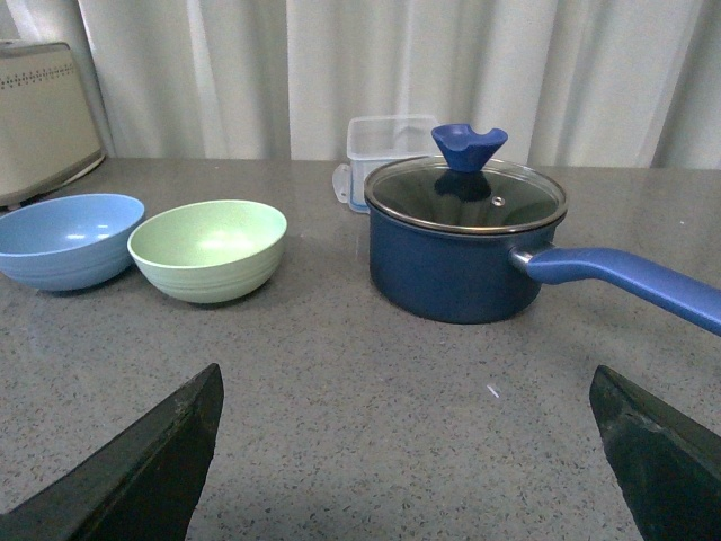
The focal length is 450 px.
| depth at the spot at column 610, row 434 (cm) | 9.3 |
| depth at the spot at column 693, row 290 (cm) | 23.5 |
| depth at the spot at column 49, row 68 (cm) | 61.5 |
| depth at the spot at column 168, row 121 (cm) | 75.3 |
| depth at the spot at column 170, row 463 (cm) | 7.7 |
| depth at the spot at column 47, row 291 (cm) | 41.4 |
